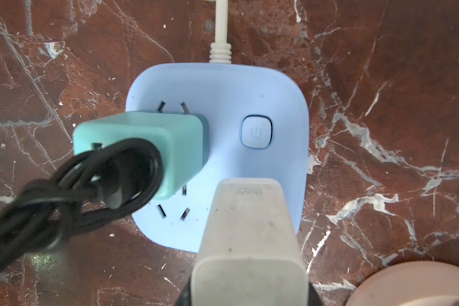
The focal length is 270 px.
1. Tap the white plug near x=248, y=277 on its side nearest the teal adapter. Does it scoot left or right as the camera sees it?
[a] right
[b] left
a
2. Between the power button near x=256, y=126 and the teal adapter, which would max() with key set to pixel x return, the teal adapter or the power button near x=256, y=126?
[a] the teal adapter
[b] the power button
b
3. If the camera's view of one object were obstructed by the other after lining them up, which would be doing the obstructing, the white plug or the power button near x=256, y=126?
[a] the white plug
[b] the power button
a
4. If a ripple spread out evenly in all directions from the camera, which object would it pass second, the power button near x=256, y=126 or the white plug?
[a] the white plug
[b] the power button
b
